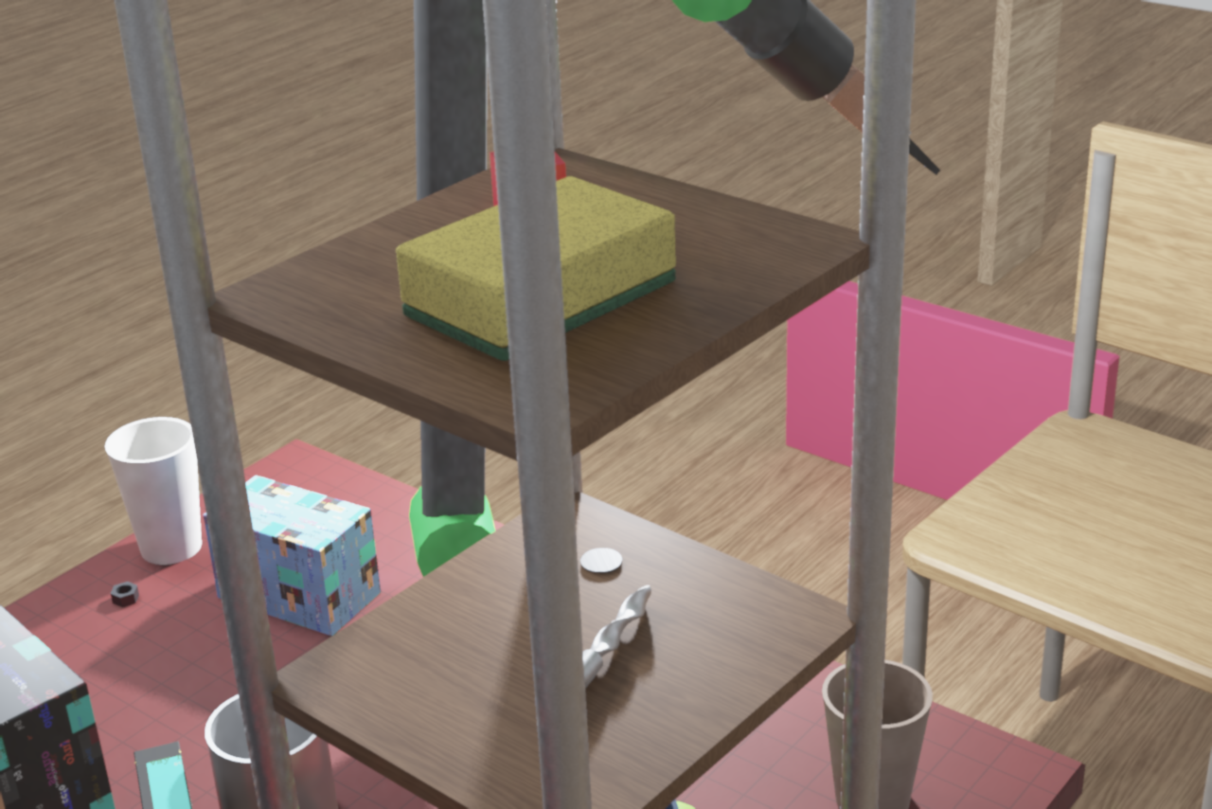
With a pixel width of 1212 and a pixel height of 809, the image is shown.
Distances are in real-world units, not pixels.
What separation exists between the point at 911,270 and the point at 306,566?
257.9cm

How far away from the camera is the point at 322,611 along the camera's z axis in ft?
4.512

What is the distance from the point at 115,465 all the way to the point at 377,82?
364.1 centimetres

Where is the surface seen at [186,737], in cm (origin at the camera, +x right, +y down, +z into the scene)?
(-30.4, 24.1, 128.5)

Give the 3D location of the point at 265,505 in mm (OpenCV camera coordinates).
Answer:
(-269, 80, 1403)

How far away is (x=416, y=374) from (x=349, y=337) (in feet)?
0.164

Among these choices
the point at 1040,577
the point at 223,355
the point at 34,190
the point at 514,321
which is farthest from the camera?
the point at 34,190

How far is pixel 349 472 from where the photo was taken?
1.598 metres

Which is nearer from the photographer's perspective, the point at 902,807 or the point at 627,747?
the point at 627,747

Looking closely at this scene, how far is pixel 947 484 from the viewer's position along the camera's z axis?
295.1 cm

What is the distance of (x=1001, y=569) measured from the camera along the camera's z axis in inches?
78.65

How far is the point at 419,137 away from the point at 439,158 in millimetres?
19

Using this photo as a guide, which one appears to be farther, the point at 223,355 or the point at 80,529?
the point at 80,529

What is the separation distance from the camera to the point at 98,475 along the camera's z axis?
315.2 centimetres

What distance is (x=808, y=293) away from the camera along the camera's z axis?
832 mm

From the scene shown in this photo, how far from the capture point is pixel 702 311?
0.808m

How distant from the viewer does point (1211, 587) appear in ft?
6.405
